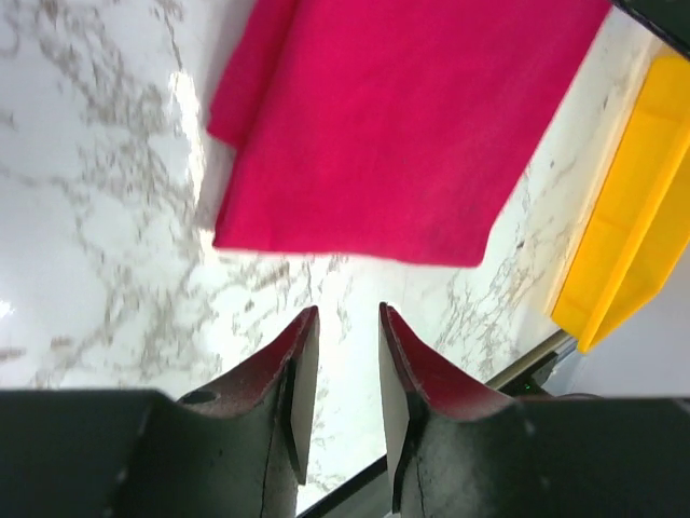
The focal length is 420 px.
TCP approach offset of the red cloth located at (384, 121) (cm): 10.7
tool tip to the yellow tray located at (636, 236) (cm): 44.2
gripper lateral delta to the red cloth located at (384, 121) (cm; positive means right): 1.8
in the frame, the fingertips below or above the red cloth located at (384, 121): below
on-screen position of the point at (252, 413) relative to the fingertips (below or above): below
